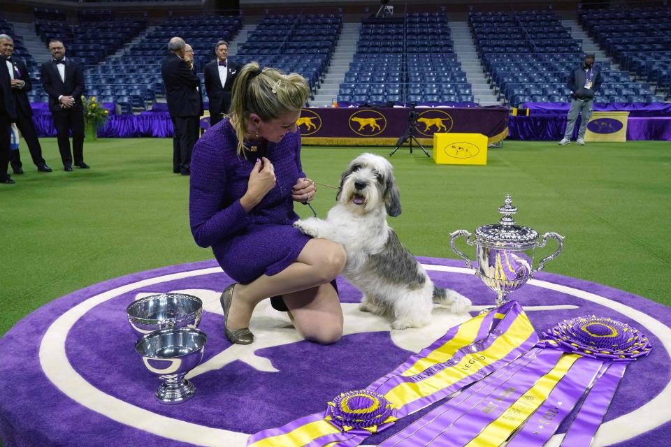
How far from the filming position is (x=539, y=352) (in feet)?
8.00

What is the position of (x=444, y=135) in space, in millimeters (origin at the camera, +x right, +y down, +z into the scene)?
(1847, -1502, 9219)

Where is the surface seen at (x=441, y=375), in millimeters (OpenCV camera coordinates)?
(441, 633, 2260)

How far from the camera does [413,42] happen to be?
1997 centimetres

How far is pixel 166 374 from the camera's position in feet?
6.56

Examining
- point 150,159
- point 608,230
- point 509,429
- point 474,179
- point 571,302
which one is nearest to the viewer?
point 509,429

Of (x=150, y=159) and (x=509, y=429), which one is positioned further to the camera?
(x=150, y=159)

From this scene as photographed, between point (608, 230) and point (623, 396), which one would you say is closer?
point (623, 396)

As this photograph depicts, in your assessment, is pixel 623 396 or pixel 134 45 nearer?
pixel 623 396

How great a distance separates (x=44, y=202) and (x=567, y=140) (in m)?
10.8

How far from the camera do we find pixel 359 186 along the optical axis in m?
2.50

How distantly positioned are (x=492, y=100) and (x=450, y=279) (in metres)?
14.2

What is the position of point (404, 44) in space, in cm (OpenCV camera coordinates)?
(249, -648, 1961)

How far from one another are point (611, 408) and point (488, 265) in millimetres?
868

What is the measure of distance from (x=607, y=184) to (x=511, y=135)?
21.5 ft

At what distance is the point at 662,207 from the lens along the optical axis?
19.1ft

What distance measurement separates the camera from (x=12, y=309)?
3092 millimetres

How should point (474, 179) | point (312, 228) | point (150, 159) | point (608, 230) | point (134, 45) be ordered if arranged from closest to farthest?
1. point (312, 228)
2. point (608, 230)
3. point (474, 179)
4. point (150, 159)
5. point (134, 45)

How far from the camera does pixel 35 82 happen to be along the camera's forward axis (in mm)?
17391

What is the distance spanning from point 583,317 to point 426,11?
23.3 meters

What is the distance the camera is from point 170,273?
361 centimetres

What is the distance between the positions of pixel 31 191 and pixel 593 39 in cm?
2005

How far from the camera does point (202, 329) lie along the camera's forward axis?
9.15ft
